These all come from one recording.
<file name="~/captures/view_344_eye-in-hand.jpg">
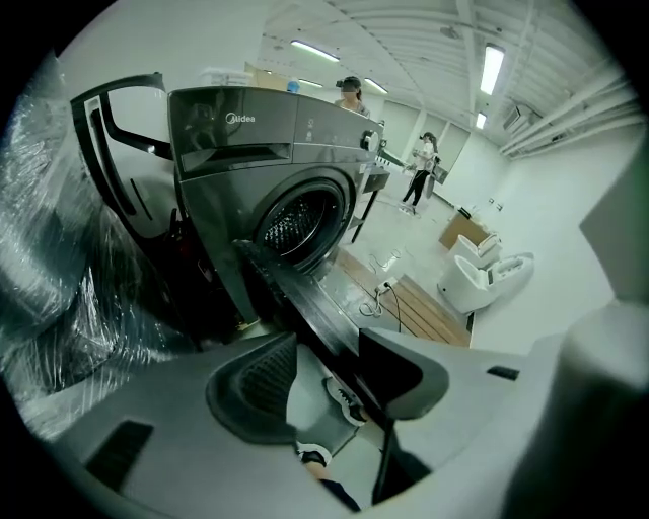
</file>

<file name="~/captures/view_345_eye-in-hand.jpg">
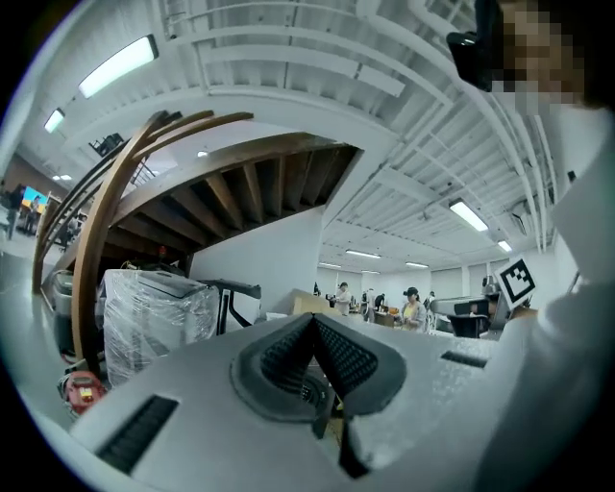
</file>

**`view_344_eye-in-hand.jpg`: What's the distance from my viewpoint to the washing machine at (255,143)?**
around 0.21 meters

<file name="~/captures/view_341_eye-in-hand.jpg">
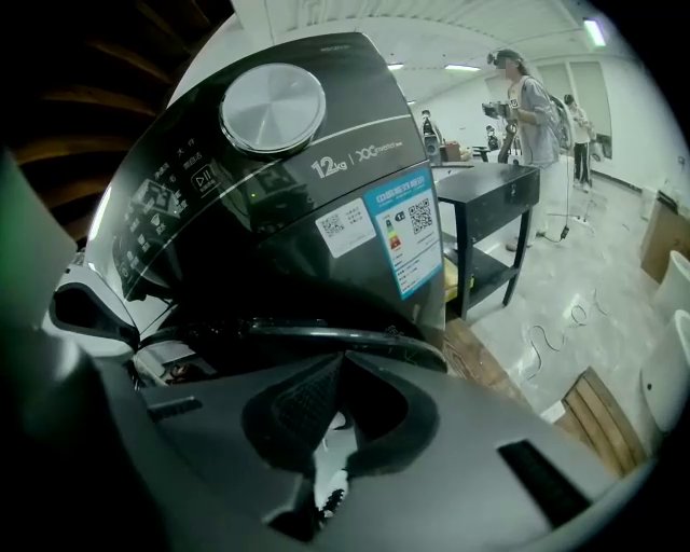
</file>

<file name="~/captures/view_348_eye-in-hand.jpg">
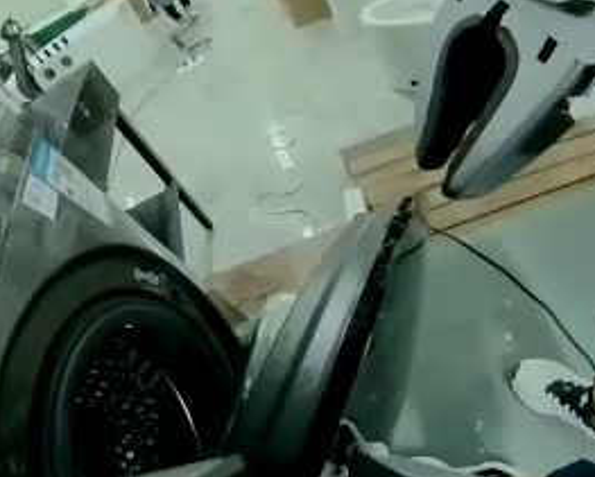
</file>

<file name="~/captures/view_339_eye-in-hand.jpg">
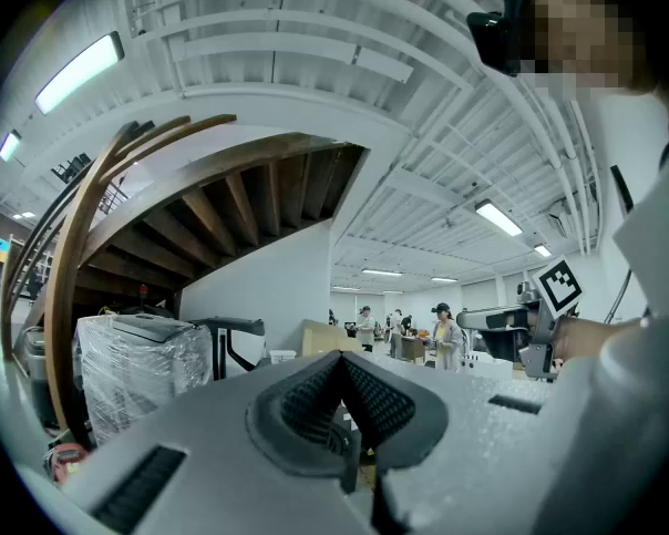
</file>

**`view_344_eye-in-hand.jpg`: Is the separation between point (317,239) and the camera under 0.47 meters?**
no

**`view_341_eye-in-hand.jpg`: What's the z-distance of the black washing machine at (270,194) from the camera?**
around 0.09 meters

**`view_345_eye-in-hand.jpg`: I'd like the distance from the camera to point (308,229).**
around 2.21 meters

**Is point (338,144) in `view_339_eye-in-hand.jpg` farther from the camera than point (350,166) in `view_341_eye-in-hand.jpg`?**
yes

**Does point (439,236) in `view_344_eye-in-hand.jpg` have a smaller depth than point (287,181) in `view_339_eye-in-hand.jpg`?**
no

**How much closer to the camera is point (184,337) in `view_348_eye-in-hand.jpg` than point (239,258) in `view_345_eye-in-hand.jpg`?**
1.43 meters

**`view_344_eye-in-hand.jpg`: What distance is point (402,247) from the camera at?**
around 1.91 meters

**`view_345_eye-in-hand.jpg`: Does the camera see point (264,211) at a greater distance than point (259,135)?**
yes

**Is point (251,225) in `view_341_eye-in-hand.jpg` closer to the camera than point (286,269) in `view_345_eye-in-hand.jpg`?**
yes

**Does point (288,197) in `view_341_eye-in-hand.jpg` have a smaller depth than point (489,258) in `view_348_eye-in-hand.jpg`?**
yes

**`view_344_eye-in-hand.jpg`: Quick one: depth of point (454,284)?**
around 1.35 meters

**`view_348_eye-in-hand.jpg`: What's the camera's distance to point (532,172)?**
around 1.00 meters

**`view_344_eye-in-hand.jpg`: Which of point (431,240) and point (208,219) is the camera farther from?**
point (431,240)

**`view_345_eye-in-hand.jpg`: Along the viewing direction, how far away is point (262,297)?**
around 1.87 meters

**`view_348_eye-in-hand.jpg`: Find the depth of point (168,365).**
around 0.46 meters

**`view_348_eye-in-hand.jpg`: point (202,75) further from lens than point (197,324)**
yes

